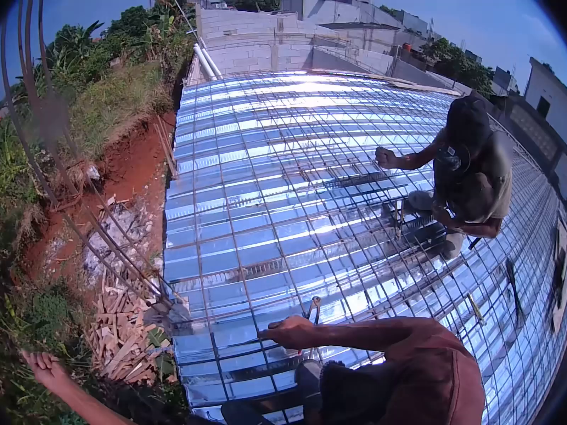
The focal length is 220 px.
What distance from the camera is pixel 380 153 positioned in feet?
2.625

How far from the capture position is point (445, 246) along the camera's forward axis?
32.23 inches

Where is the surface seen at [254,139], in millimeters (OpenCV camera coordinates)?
(-178, -449, 1286)

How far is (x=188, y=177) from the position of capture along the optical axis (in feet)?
3.809

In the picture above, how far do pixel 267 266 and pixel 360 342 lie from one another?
1.584 ft

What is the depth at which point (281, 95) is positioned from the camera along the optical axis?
71.56 inches

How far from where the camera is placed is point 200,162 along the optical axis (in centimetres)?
116.7

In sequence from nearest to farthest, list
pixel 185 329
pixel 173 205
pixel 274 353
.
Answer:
pixel 274 353 → pixel 185 329 → pixel 173 205

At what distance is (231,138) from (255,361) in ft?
3.961

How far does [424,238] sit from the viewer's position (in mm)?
946

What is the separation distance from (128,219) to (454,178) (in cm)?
1058.9

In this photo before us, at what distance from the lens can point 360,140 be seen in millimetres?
1387

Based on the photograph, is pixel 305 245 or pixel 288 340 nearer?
pixel 288 340

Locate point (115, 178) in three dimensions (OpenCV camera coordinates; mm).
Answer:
(-7549, -1579, 7619)

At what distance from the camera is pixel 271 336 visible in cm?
44.9

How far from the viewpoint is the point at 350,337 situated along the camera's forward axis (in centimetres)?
38.1

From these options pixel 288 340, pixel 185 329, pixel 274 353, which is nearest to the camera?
pixel 288 340

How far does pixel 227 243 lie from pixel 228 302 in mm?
231

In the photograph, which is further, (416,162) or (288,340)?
(416,162)

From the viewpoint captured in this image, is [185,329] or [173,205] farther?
[173,205]

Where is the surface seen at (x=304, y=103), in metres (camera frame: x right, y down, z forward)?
(0.187, -0.927, 1.690)

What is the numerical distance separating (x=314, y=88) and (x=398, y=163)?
1.594m

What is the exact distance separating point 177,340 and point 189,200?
62.3cm
